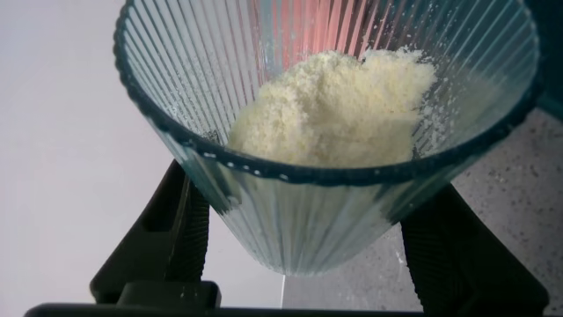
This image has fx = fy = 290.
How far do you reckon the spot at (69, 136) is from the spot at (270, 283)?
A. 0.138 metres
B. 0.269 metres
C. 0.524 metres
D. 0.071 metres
C.
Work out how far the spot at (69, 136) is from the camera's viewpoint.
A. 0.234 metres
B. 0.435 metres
B.
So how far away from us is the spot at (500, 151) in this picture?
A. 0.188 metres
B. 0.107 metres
A.
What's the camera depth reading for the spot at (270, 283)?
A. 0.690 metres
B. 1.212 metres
A.
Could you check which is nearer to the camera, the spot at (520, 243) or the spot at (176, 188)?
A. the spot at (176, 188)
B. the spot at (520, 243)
A.
